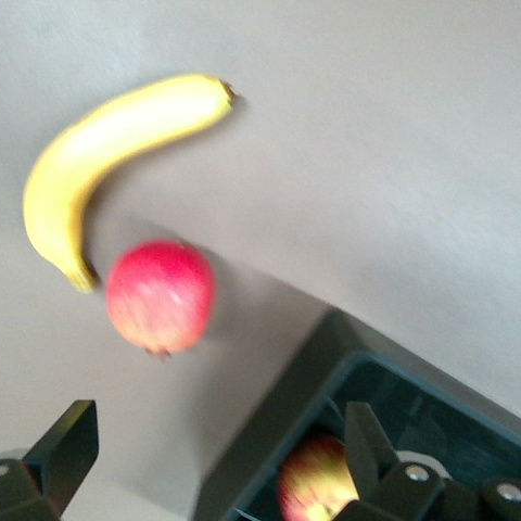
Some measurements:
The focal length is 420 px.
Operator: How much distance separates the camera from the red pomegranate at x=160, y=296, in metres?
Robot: ~0.270 m
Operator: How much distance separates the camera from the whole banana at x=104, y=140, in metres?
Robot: ~0.276 m
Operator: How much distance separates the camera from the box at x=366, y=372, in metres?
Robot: ~0.359 m
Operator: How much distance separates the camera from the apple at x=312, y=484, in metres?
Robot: ~0.322 m
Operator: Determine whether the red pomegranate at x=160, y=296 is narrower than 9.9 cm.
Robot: Yes
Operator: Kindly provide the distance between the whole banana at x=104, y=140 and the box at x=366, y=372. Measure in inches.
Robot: ~10.8 in
